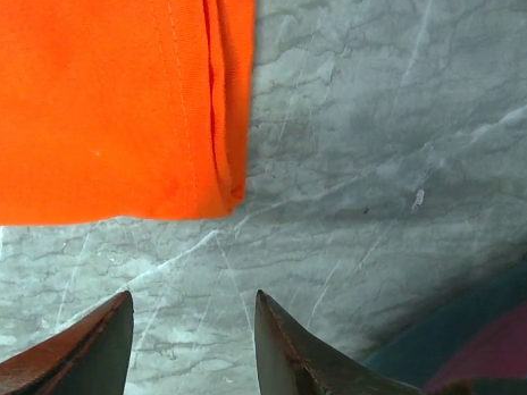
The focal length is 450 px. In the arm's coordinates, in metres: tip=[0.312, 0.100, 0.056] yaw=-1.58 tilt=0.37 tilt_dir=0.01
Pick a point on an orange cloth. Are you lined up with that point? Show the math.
Orange cloth: pixel (0, 100)
Where the gripper would land: (197, 239)
Error right in the image: about -0.069 m
Error up in the image: about 0.059 m
Image right, in the arm's axes = (cos(yaw), sin(yaw)) = (cos(-1.58), sin(-1.58)) = (-0.009, -1.000)
Image up, in the arm's axes = (-sin(yaw), cos(yaw)) = (1.000, -0.009)
Move = error right * image right + error up * image up = -0.069 * (-0.009, -1.000) + 0.059 * (1.000, -0.009) = (0.060, 0.068) m
Target = tip + move = (0.312, 0.100) + (0.060, 0.068) = (0.372, 0.168) m
Distance to move = sqrt(0.060^2 + 0.068^2) = 0.091 m
Lined up (within 0.02 m)? 0.091 >= 0.02, so no
